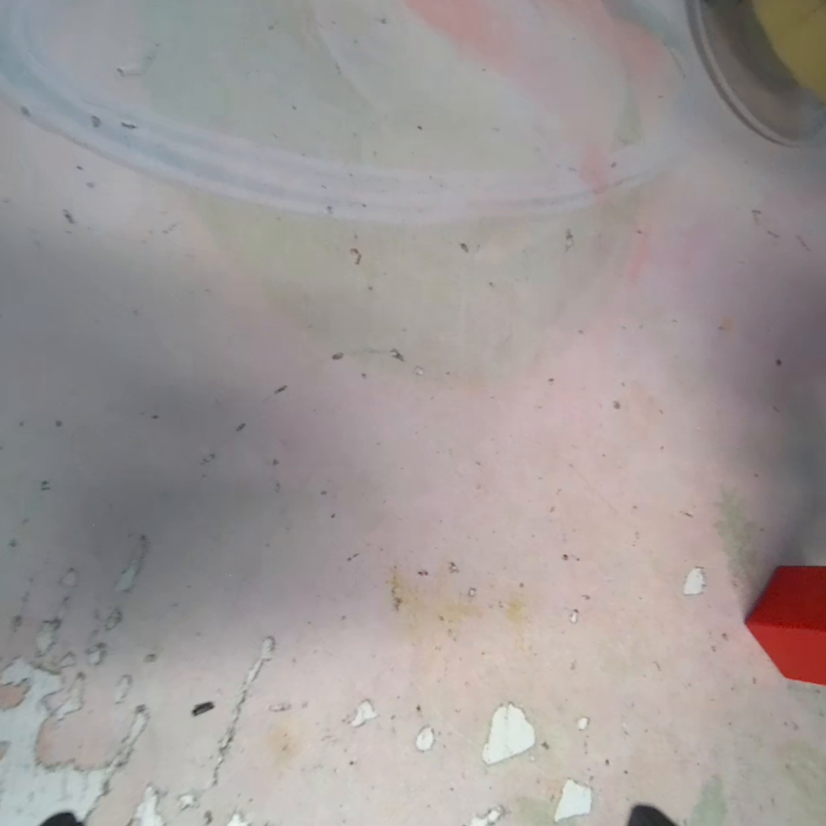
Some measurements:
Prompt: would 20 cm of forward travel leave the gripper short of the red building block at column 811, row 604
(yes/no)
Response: no

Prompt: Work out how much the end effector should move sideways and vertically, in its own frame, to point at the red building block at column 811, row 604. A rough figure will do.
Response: It's 18 cm right and 4 cm down in the gripper's frame.

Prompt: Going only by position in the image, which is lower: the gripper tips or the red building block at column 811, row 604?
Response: In the image, the gripper tips appear lower than the red building block at column 811, row 604.

